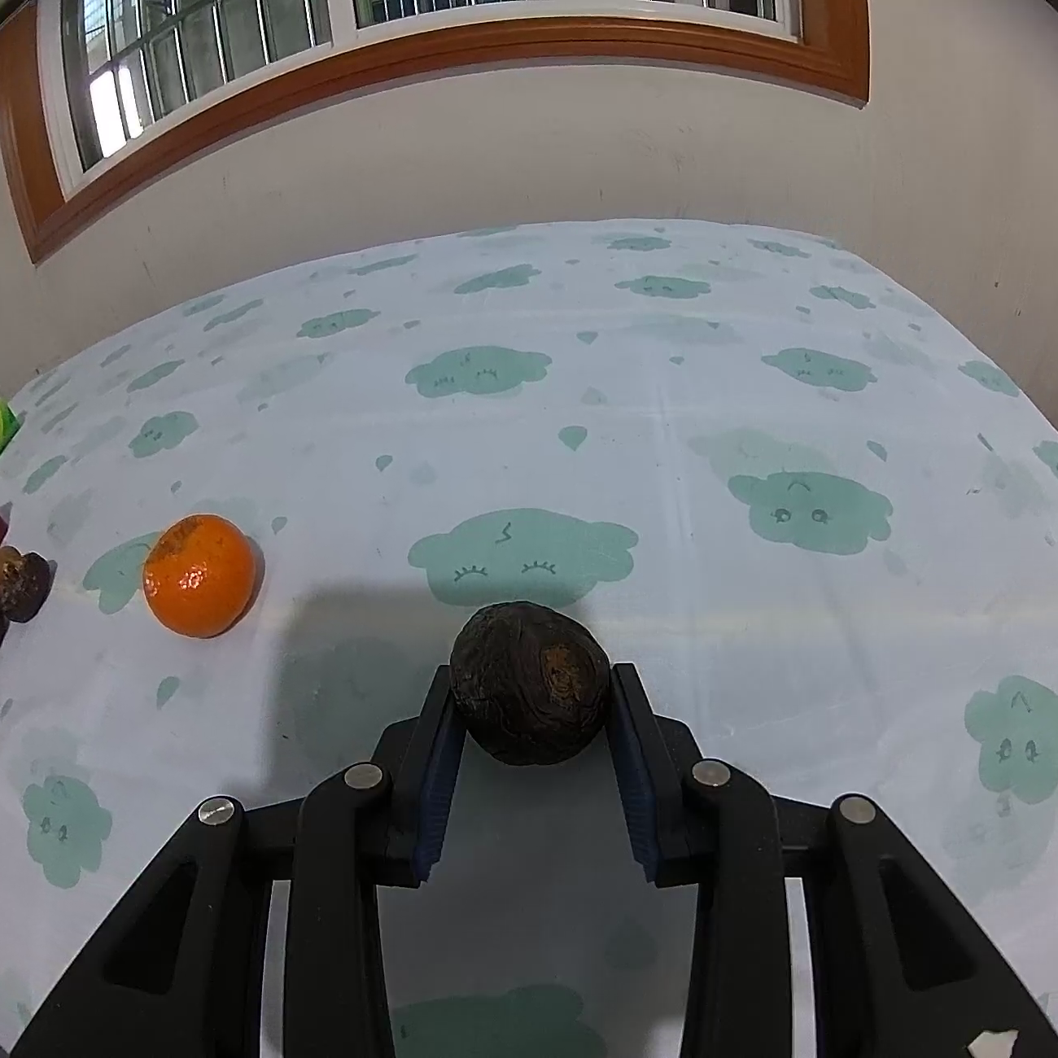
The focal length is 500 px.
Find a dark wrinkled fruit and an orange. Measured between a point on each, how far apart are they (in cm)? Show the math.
Dark wrinkled fruit: at (527, 670), depth ≈ 10.1 cm
Orange: at (197, 574), depth ≈ 13.0 cm
Gap across the image ≈ 10.5 cm
Depth gap = 13.0 − 10.1 = 2.9 cm
Straight-line distance = √(gap across the image² + depth gap²) = √(10.5² + 2.9²) = 10.9 cm
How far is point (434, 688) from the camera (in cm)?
10.8
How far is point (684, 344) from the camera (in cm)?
24.4
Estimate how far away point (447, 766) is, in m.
0.090
